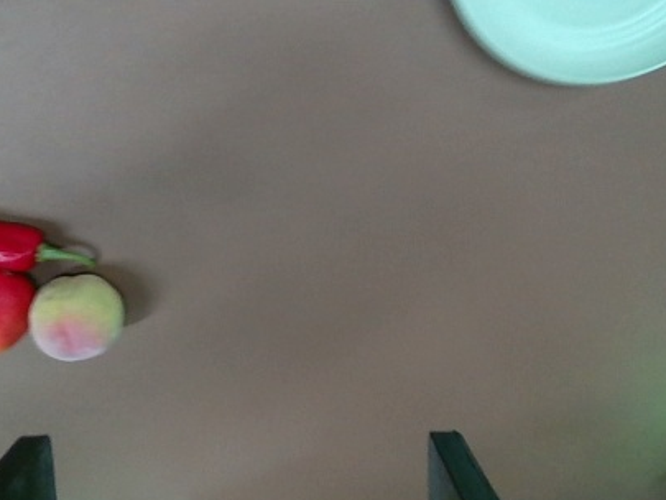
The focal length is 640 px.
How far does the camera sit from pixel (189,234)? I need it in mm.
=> 555mm
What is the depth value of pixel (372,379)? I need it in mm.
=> 633mm
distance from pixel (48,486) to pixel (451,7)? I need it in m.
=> 0.42m
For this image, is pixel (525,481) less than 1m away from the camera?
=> Yep
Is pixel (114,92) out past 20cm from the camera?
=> Yep
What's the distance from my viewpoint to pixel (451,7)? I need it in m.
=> 0.46m
